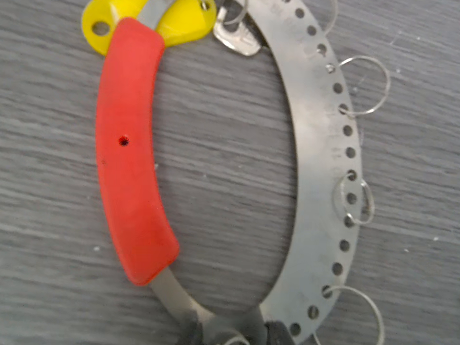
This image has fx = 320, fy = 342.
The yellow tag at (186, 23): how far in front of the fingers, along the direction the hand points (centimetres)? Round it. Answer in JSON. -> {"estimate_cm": 7}
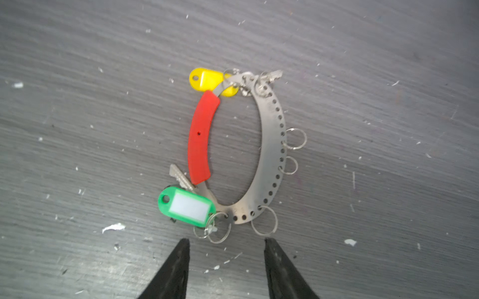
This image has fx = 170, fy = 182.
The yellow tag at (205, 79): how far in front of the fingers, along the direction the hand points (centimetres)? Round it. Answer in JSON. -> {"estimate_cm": 11}
